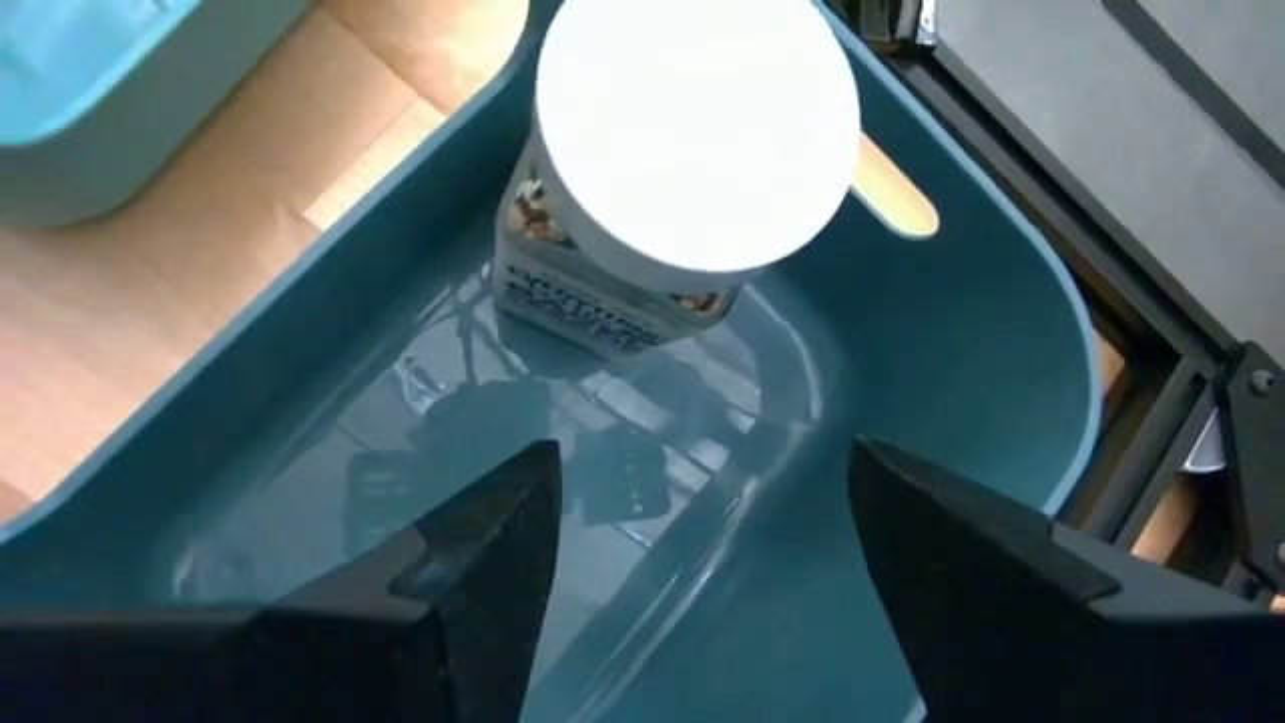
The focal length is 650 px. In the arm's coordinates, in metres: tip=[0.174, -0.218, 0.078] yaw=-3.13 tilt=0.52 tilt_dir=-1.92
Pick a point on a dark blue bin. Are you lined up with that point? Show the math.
Dark blue bin: pixel (964, 302)
Going straight down, the gripper lands at: (618, 460)
Offset right in the picture: about 0.072 m
Offset up in the picture: about 0.038 m
Picture right, in the arm's axes = (cos(yaw), sin(yaw)) = (cos(-3.13), sin(-3.13)) = (-1.000, -0.012)
Picture up, in the arm's axes = (-sin(yaw), cos(yaw)) = (0.012, -1.000)
Move = offset right * picture right + offset up * picture up = 0.072 * (-1.000, -0.012) + 0.038 * (0.012, -1.000) = (-0.072, -0.039) m
Target = tip + move = (0.174, -0.218) + (-0.072, -0.039) = (0.102, -0.257) m
Length of the move = sqrt((-0.072)^2 + (-0.039)^2) = 0.082 m
Lined up (within 0.02 m)? 0.082 >= 0.02, so no
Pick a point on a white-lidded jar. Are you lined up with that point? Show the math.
White-lidded jar: pixel (693, 149)
Going straight down, the gripper lands at: (618, 460)
Offset right in the picture: about -0.010 m, after correcting for the viewing angle (in raw pixels, the point is right of the landing spot)
Offset up in the picture: about 0.042 m
Picture right, in the arm's axes = (cos(yaw), sin(yaw)) = (cos(-3.13), sin(-3.13)) = (-1.000, -0.012)
Picture up, in the arm's axes = (-sin(yaw), cos(yaw)) = (0.012, -1.000)
Move = offset right * picture right + offset up * picture up = -0.010 * (-1.000, -0.012) + 0.042 * (0.012, -1.000) = (0.011, -0.042) m
Target = tip + move = (0.174, -0.218) + (0.011, -0.042) = (0.185, -0.260) m
Length of the move = sqrt(0.011^2 + (-0.042)^2) = 0.043 m
Lined up (within 0.02 m)? 0.043 >= 0.02, so no
